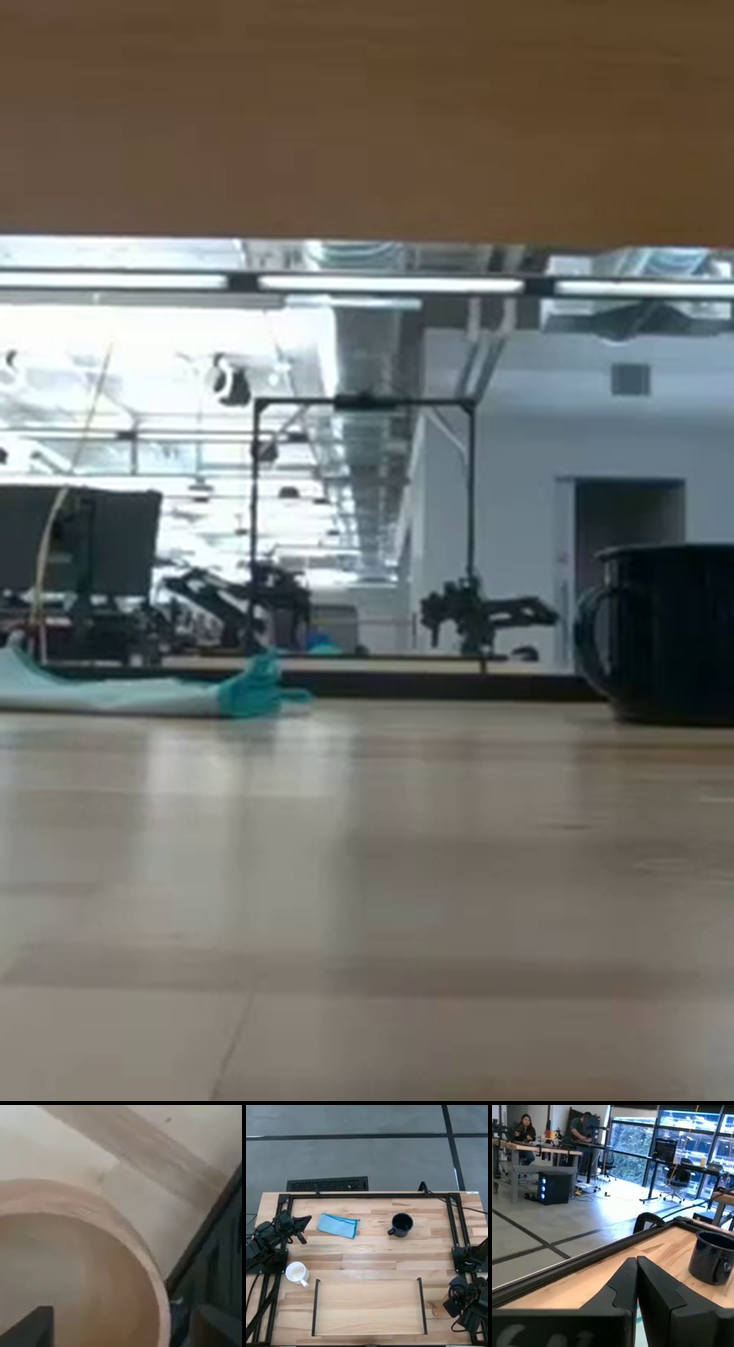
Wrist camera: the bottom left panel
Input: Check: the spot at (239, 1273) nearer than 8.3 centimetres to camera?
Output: No
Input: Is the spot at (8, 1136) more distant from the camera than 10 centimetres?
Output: Yes
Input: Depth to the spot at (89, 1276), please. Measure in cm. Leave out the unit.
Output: 19.0
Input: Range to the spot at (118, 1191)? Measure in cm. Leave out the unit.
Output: 19.9
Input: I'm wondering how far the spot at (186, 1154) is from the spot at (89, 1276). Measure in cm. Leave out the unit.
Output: 7.1
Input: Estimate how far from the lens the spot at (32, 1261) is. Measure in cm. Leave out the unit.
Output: 19.0
